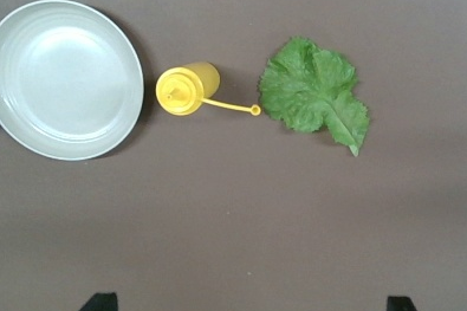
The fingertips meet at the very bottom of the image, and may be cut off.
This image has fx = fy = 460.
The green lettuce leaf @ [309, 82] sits 44 cm from the gripper's fingertips.
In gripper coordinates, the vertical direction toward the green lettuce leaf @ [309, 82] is up.
